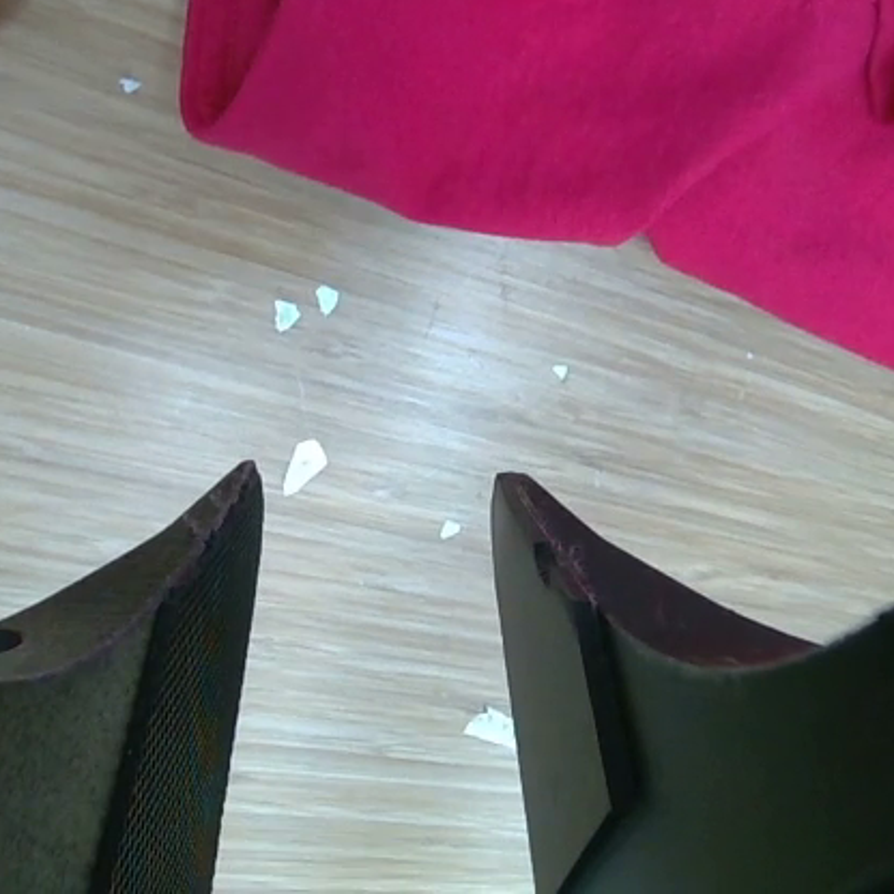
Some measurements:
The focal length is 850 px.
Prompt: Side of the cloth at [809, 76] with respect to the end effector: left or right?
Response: right

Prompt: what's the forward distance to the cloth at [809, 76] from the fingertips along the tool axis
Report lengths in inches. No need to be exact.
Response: 4 in

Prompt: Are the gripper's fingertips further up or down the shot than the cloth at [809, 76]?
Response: down

